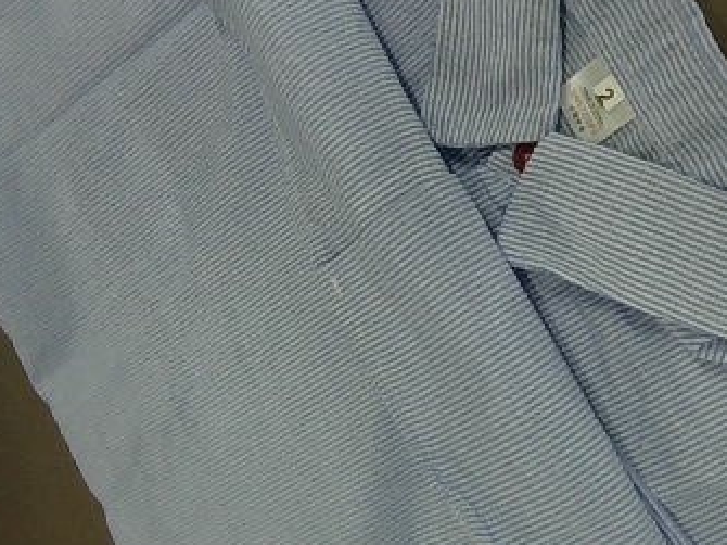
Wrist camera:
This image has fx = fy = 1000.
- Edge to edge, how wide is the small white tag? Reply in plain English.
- The real-world width of the small white tag is close to 2.2 centimeters.
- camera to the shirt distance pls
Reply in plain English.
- Along the camera's viewing axis, the shirt is 43.7 centimeters out.
